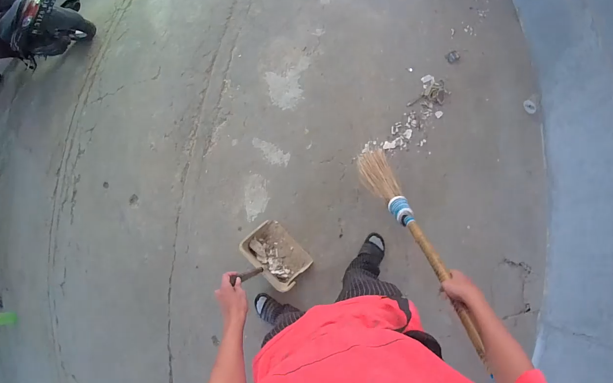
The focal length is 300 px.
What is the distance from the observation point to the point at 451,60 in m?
1.454

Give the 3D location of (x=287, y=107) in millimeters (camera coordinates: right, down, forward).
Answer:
(-96, -410, 1444)

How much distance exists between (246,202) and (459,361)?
130.6 cm

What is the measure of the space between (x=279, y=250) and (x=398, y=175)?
0.663 m

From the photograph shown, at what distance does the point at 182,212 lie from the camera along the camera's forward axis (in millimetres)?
1395

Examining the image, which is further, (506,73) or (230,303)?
(506,73)

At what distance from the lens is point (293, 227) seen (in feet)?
4.453

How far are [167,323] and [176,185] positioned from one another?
70.1 cm

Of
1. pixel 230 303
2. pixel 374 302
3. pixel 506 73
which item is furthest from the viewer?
pixel 506 73

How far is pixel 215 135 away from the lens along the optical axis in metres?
1.456

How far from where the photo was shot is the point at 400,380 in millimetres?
272

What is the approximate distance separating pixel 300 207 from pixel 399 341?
1.029m

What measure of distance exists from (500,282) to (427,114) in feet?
3.222

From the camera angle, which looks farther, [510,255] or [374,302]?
[510,255]

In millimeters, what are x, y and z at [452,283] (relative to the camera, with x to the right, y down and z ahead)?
(300, 192, 552)

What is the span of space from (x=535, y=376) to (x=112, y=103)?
6.779 feet

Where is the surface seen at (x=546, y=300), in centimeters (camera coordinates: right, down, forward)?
(127.8, 58.7, 117.1)

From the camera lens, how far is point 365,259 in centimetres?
127.0

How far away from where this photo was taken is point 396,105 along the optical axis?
1426mm

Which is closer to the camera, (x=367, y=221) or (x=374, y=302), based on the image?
(x=374, y=302)

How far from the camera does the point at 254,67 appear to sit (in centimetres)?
147.9

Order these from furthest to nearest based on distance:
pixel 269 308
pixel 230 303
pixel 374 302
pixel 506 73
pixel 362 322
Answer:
1. pixel 506 73
2. pixel 269 308
3. pixel 230 303
4. pixel 374 302
5. pixel 362 322

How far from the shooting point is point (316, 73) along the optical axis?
1.470m
